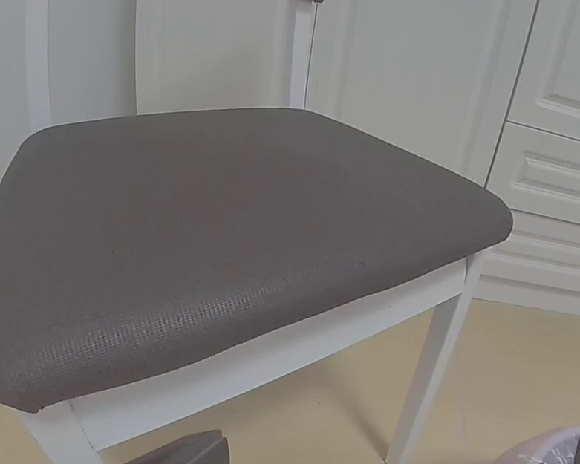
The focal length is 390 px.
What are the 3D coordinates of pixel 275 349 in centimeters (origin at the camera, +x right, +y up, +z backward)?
(-1.1, -7.0, -22.9)

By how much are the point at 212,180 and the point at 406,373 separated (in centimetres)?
56.7

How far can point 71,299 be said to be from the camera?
16.3cm

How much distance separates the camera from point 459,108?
0.677 metres

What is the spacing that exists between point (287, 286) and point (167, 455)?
10.9cm

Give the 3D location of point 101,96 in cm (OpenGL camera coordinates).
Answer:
(-52.9, 36.4, -102.4)

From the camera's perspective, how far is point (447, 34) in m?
0.624

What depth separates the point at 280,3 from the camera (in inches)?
27.26

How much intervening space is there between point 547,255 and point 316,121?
66.0 centimetres

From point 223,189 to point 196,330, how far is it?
12.7cm

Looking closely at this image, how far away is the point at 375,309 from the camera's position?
26.9 centimetres

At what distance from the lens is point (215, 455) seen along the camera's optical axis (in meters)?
0.096

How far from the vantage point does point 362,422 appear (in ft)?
1.912

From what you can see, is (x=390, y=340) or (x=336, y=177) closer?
(x=336, y=177)

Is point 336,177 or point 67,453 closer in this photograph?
point 67,453

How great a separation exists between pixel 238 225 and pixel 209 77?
2.164ft

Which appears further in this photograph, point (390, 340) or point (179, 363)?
point (390, 340)

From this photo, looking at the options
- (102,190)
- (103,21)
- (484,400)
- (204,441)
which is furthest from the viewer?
(103,21)

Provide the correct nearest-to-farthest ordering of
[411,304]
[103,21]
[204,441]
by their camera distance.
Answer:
[204,441] → [411,304] → [103,21]

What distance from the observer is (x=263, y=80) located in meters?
0.765

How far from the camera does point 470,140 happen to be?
27.46 inches

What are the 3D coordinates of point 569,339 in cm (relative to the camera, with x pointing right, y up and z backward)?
(65.5, -26.0, -73.2)

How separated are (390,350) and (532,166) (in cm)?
48.1
